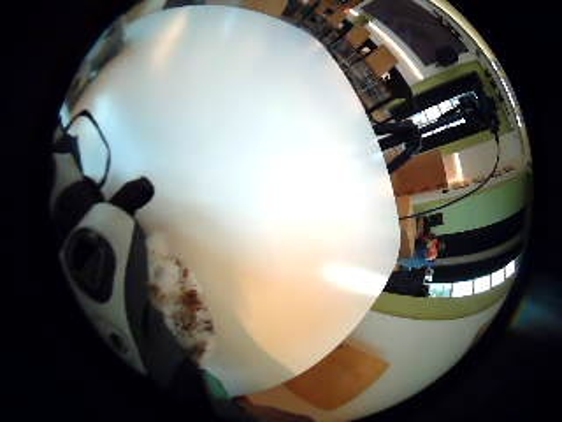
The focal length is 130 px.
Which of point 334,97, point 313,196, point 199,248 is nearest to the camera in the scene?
point 199,248

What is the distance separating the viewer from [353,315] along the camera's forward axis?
130mm

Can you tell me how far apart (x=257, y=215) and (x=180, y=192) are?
5.1cm

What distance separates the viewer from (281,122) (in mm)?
110

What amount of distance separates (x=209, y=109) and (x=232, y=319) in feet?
0.503

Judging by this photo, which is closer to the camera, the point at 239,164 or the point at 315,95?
the point at 239,164

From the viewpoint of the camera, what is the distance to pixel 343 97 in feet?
0.656

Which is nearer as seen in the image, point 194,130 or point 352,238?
point 194,130

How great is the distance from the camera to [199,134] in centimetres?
7.3

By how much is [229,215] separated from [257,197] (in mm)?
22

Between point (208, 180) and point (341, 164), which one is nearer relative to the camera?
point (208, 180)

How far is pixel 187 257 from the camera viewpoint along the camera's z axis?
0.207 ft

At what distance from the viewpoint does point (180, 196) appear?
0.211ft

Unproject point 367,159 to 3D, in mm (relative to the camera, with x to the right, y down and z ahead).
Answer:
(142, -75, 199)

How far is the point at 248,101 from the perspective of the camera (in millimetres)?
95

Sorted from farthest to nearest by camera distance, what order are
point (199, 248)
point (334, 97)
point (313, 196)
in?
1. point (334, 97)
2. point (313, 196)
3. point (199, 248)

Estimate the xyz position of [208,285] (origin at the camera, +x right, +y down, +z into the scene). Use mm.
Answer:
(-48, 52, 66)

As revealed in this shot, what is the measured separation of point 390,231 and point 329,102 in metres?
0.262

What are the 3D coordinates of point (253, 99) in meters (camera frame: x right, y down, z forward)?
(-0.029, -0.093, 0.098)

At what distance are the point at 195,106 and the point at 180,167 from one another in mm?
51

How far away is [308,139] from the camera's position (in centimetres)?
12.4

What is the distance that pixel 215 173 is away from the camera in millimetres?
77

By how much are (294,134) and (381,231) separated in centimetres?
20.7
